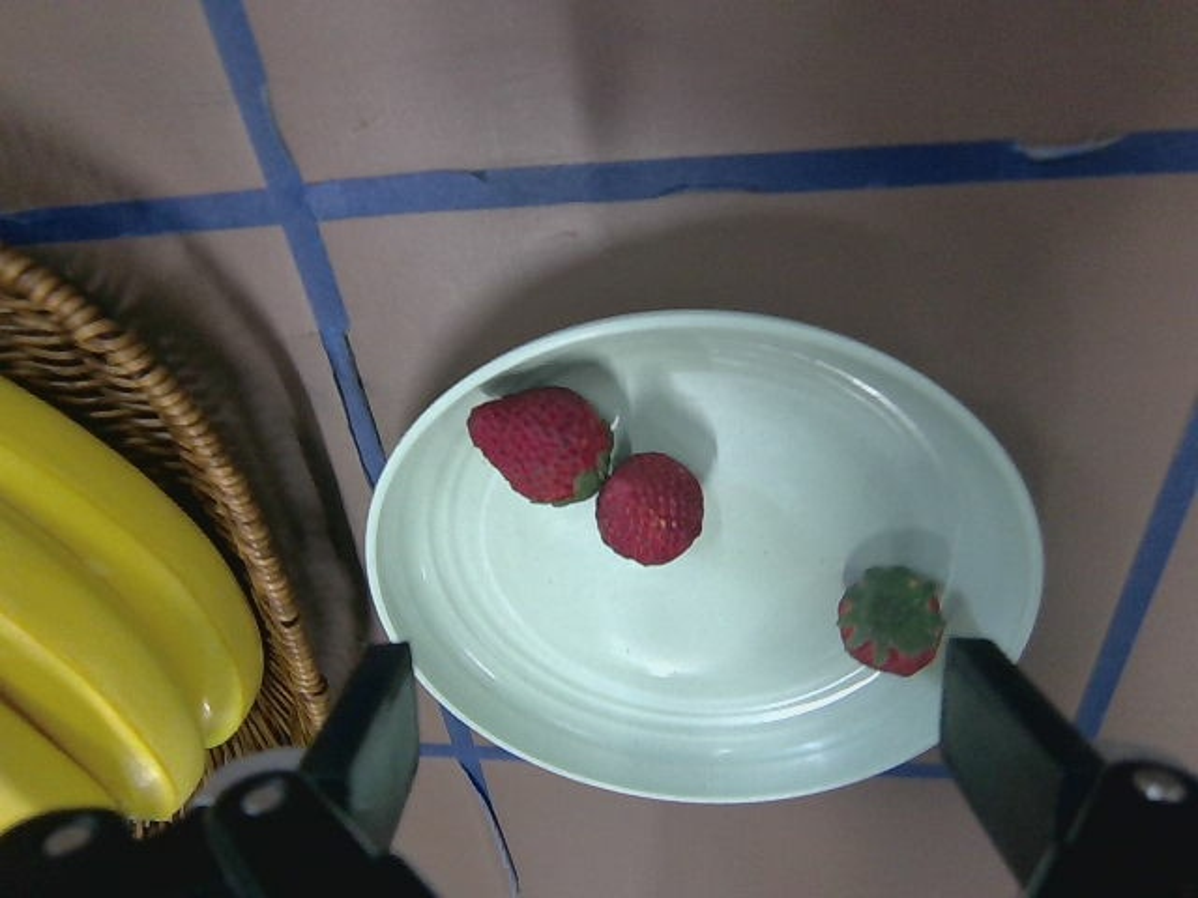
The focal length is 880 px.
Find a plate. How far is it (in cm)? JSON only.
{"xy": [693, 678], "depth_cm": 30.6}
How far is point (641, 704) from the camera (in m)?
0.31
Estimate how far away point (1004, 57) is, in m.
0.18
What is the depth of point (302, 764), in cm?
10.8
